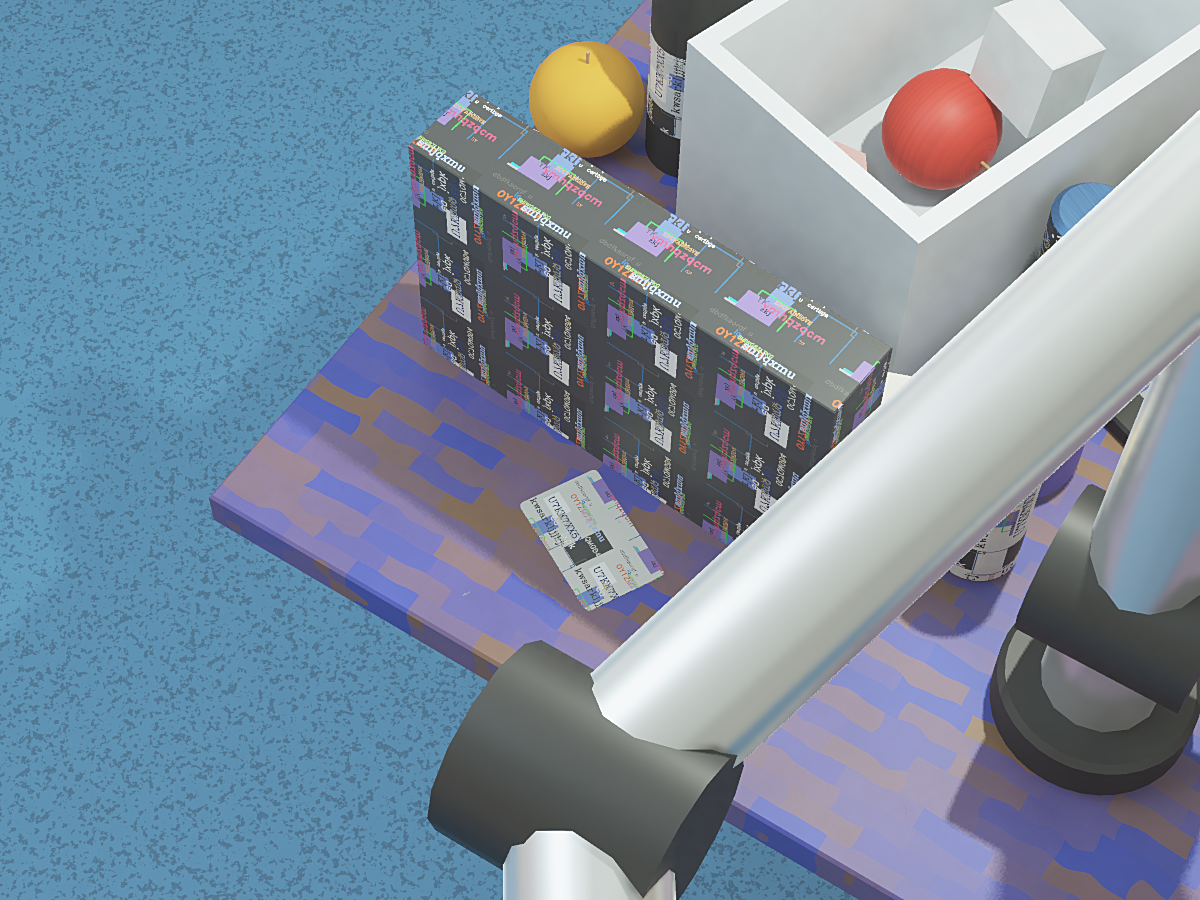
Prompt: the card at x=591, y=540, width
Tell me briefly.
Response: The card at x=591, y=540 is approximately 0.05 m in width.

